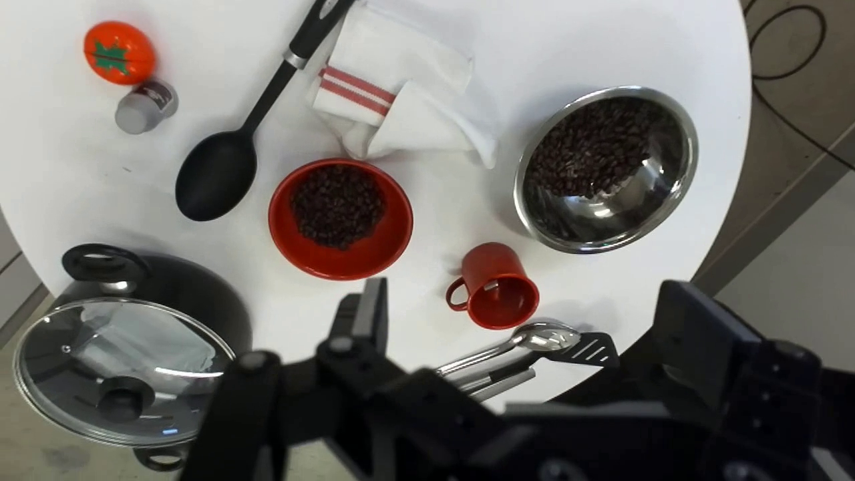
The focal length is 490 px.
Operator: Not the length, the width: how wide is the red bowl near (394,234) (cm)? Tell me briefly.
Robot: 16.3 cm wide.
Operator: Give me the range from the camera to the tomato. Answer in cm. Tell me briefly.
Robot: Depth: 47.4 cm.
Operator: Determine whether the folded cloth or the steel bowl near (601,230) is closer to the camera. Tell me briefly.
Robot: The folded cloth.
